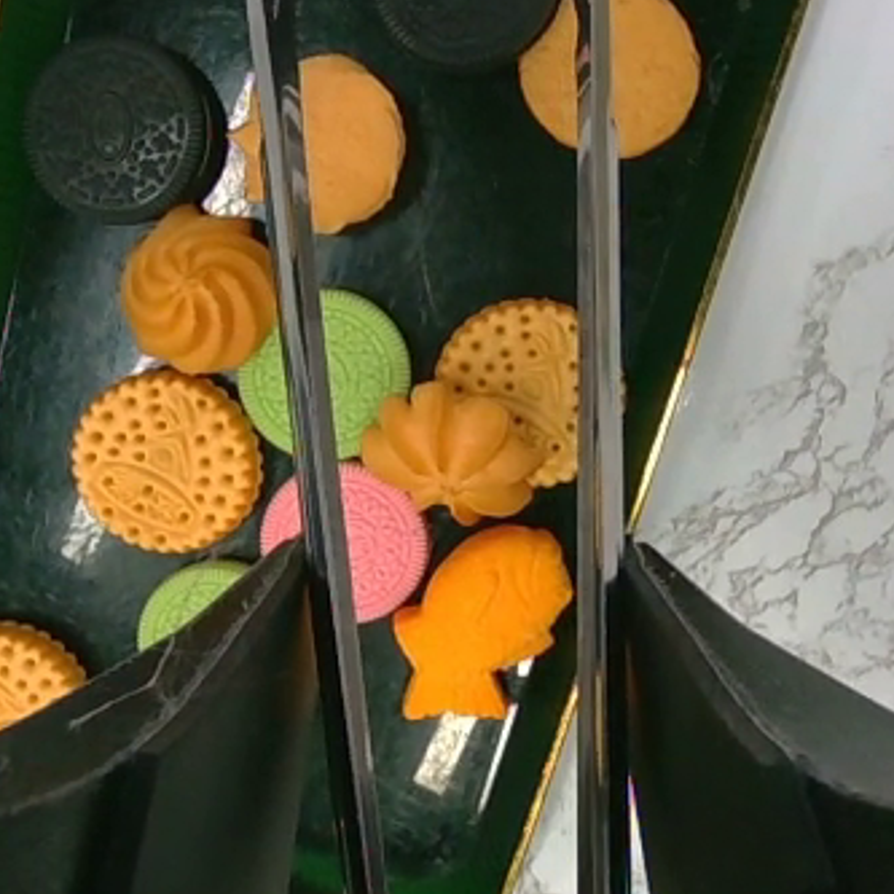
<question>How wide is the round orange cookie near (167, 452) where the fingers would close on it? Answer in a sentence.</question>
<answer>A gripper closing on the round orange cookie near (167, 452) needs an opening of about 4.8 cm.</answer>
